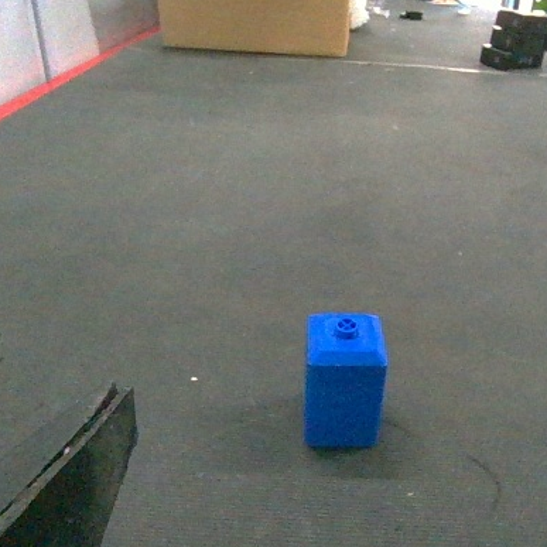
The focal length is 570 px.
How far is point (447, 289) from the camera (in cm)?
51.1
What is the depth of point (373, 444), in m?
0.350
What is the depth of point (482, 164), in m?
0.799
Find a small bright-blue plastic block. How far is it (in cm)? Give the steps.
Position in the image: (346, 382)
Edge pixels: (306, 380), (386, 380)
Apparent span = 386 - 306 = 80 px
True span ≈ 4.5 cm
Depth = focal length × true span / apparent span = 570 × 4.5 / 80 = 32.1 cm
